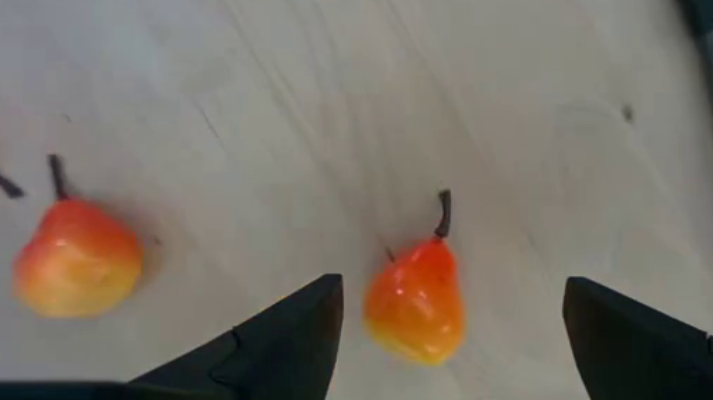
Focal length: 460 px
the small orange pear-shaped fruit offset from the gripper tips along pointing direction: 1.4 centimetres
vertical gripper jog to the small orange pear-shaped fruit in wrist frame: down by 1.0 centimetres
